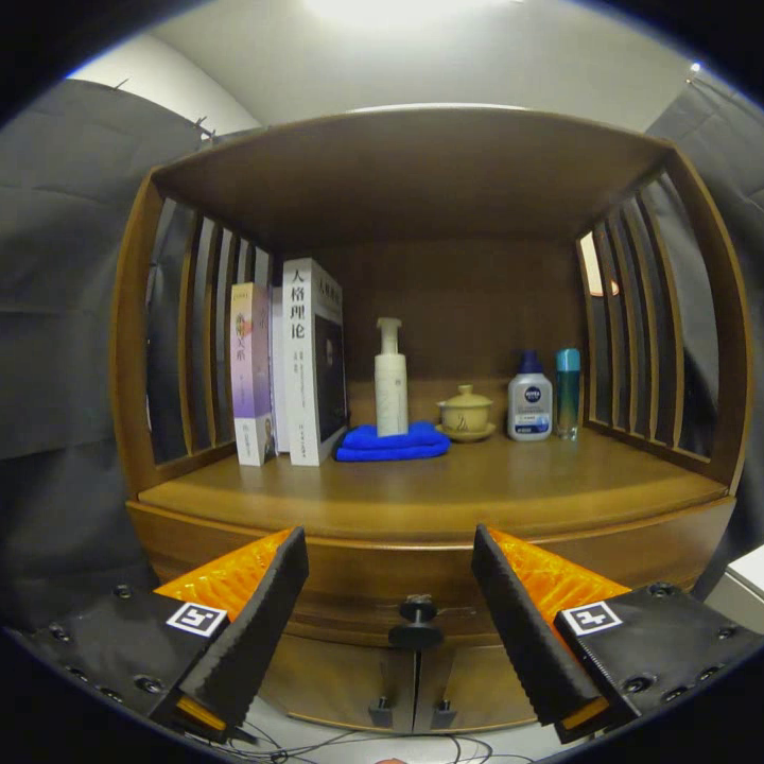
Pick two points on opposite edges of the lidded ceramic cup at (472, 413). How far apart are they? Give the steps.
True span ≈ 7.1 cm
Edge pixels: (439, 413), (491, 413)
Apparent span = 491 - 439 = 52 px
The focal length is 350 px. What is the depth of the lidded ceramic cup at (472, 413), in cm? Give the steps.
Depth = focal length × true span / apparent span = 350 × 7.1 / 52 = 47.8 cm
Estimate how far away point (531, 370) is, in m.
0.447
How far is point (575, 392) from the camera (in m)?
0.443
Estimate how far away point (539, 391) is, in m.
0.443
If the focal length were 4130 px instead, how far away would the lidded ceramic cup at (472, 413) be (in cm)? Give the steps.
Depth = focal length × true span / apparent span = 4130 × 7.1 / 52 = 563.9 cm
